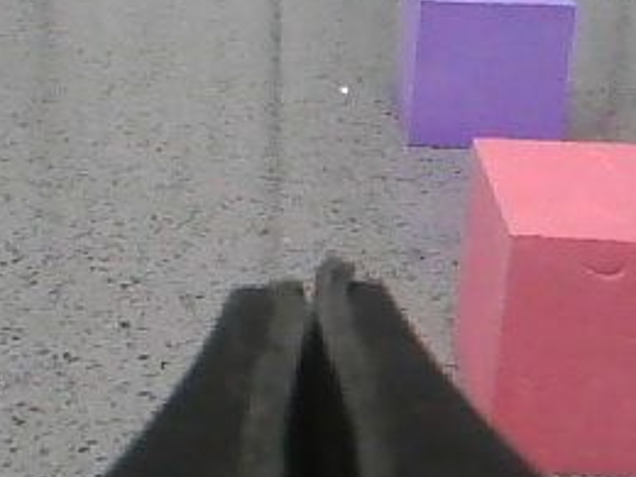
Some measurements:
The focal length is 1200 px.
which of pixel 270,338 and pixel 304,243 does the camera see from farther away
pixel 304,243
Which is further into the scene, pixel 588,167 or pixel 292,262?
pixel 292,262
Please tell me the depth of pixel 412,52 as seen from the camera. Round it.
approx. 47 cm
Compute the depth of pixel 612,260 in camera coordinates. Round it.
approx. 26 cm
From where this photo was taken, how far away is pixel 563,272? Round it.
approx. 27 cm
